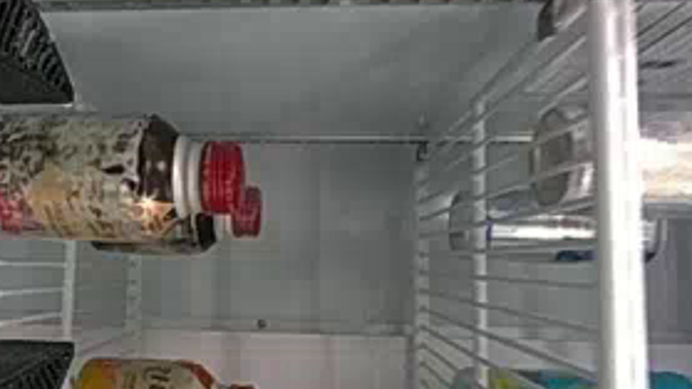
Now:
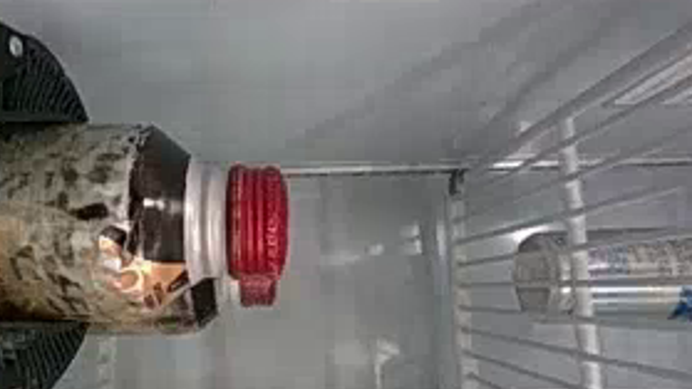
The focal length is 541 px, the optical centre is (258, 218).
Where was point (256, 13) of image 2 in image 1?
[237, 29]
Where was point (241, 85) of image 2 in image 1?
[235, 72]
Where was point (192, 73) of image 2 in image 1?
[199, 63]
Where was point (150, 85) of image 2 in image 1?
[170, 71]
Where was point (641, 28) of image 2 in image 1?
[507, 42]
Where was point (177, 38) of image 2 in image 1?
[186, 42]
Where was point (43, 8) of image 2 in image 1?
[100, 24]
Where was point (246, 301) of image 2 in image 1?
[237, 231]
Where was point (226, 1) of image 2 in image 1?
[216, 22]
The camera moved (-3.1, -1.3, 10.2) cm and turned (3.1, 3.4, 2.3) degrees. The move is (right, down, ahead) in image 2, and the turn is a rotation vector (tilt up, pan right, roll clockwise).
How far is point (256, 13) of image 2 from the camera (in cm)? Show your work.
Match in image 1: (237, 29)
Lens distortion: small
With the camera's turn undone = (237, 29) rotated by (-3.1, -3.4, -2.3) degrees = (198, 62)
Shift in x = 198 - 256 = -58 px
Pixels from centre = 198 - 258 = -60 px
Depth = (focal length · move right - pixels from centre · move ahead) / shift = (541 · (-3.1) - (-60) · 10.2) / (-58) = (-1677.1 - (-612)) / (-58) = -1065.1 / (-58) = 18.4 cm
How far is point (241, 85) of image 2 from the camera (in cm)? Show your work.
Match in image 1: (235, 72)
Lens distortion: small
With the camera's turn undone = (235, 72) rotated by (-3.1, -3.4, -2.3) degrees = (198, 104)
Shift in x = 198 - 241 = -43 px
Pixels from centre = 198 - 258 = -60 px
Depth = (focal length · move right - pixels from centre · move ahead) / shift = (541 · (-3.1) - (-60) · 10.2) / (-43) = (-1677.1 - (-612)) / (-43) = -1065.1 / (-43) = 24.8 cm
